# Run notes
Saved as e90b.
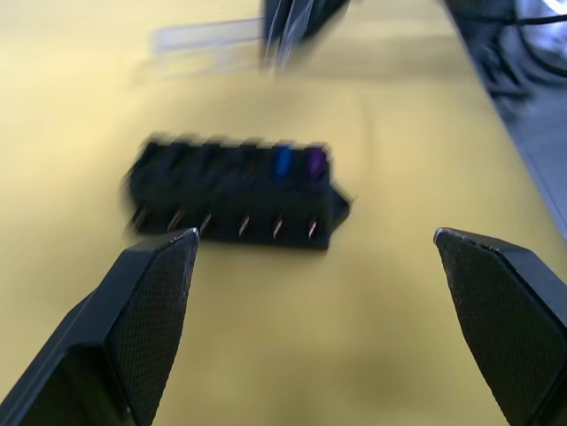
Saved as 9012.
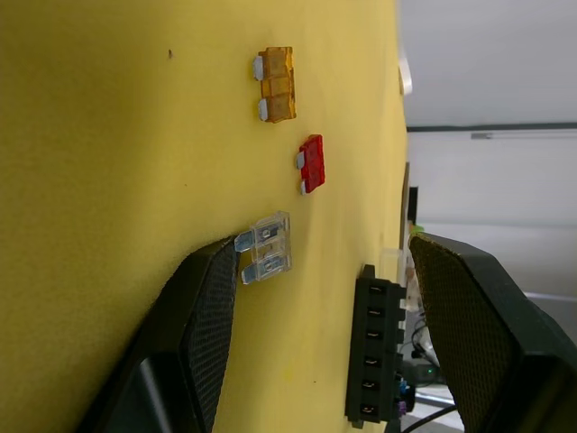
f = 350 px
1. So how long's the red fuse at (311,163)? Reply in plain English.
The physical length of the red fuse at (311,163) comes to roughly 0.020 meters.
